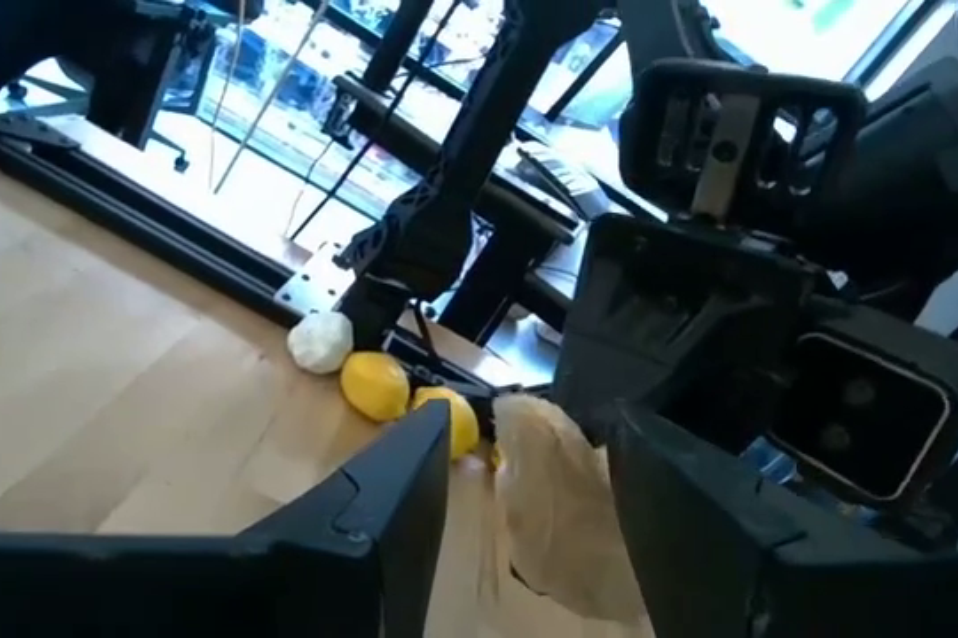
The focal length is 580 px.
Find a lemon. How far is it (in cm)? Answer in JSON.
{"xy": [375, 380], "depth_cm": 49.1}
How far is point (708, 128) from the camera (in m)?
0.171
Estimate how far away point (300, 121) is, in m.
2.868
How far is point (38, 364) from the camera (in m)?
0.360
